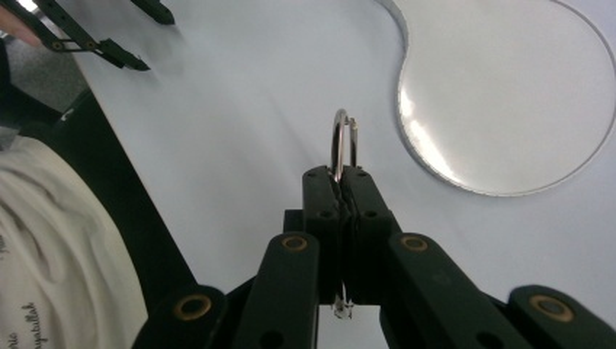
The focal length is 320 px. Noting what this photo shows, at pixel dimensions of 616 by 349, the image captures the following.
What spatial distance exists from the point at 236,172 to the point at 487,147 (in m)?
0.222

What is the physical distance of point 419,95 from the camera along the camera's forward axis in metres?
0.266

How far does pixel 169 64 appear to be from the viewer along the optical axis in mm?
313

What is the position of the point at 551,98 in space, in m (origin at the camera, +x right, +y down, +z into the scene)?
(0.197, -0.062, 0.252)

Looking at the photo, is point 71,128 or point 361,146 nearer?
point 361,146

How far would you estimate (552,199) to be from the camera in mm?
262

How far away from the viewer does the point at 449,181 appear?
0.262 meters

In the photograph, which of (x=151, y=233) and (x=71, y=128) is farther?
(x=71, y=128)

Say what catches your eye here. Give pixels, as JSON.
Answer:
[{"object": "metal ring", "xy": [339, 143]}]

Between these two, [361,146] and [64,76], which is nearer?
[361,146]

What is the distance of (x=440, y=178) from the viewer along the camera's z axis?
27.0 cm

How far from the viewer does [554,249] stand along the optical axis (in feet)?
0.860

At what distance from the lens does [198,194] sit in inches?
12.14

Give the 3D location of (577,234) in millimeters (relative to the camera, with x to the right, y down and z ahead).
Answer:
(225, 49, 259)

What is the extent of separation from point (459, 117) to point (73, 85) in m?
1.234

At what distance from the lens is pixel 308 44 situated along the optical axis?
292mm

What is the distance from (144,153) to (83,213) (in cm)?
13.9

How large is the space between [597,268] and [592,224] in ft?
0.118
